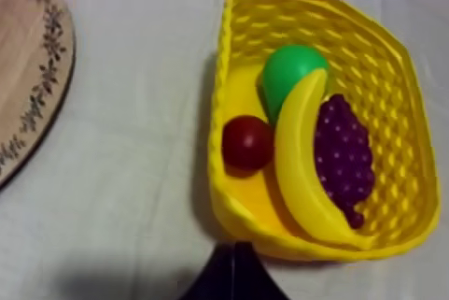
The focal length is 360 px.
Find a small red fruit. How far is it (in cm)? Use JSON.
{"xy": [248, 134], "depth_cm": 27.7}
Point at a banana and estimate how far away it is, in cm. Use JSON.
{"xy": [316, 213], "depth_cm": 26.7}
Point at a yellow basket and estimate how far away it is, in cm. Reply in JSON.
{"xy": [266, 23], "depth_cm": 30.1}
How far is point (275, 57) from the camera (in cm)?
30.8
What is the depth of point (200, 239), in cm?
28.3
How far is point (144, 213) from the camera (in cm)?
27.7
